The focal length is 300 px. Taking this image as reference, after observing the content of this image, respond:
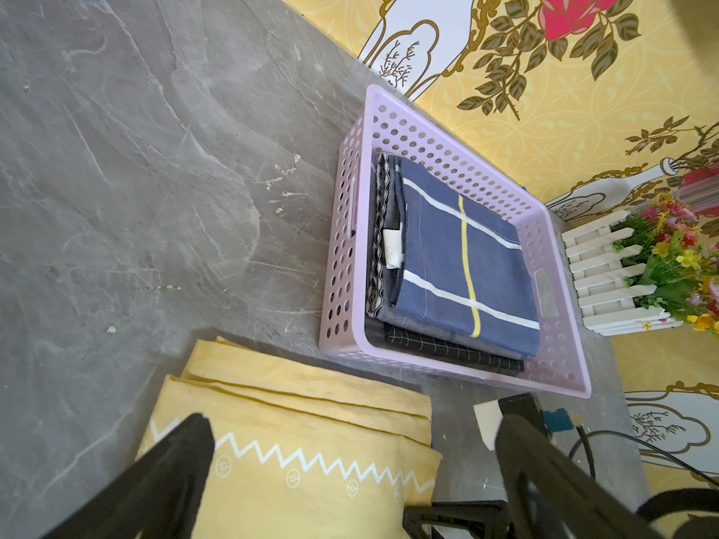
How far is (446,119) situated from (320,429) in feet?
1.77

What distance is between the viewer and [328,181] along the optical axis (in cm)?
34.0

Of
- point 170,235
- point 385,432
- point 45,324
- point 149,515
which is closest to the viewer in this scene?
point 149,515

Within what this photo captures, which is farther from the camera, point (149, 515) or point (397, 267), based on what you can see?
point (397, 267)

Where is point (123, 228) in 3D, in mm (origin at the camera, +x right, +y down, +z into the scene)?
(-172, -28, 213)

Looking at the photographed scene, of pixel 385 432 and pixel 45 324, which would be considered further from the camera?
pixel 385 432

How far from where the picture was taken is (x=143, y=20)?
268 millimetres

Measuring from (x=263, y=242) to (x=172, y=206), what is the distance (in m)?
0.08

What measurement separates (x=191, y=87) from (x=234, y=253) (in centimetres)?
15.9

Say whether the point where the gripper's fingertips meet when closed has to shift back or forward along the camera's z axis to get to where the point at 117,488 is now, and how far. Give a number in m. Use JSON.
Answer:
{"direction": "back", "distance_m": 0.032}

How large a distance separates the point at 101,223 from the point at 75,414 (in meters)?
0.12

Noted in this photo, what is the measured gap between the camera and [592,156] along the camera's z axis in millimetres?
621

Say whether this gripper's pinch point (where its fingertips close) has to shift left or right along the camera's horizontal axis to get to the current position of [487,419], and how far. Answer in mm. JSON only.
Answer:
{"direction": "right", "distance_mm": 104}

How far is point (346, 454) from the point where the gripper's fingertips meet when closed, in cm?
17.2

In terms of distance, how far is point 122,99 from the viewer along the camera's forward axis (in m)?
0.24

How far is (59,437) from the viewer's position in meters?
0.17

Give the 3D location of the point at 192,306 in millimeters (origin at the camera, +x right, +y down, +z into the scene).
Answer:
(-127, 26, 224)

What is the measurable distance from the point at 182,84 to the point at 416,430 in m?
0.37

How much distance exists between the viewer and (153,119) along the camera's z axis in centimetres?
24.8

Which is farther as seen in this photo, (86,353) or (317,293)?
(317,293)

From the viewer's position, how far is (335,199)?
32.8 cm

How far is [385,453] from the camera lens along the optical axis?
0.26 meters

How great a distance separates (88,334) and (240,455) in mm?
122

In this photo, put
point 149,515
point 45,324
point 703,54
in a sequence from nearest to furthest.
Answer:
point 149,515 < point 45,324 < point 703,54

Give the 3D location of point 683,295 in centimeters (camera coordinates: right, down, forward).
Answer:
(53.9, 4.0, 51.9)

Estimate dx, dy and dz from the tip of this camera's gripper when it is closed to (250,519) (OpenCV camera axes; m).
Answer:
(-0.070, 0.107, 0.105)

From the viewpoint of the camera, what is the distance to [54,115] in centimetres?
20.8
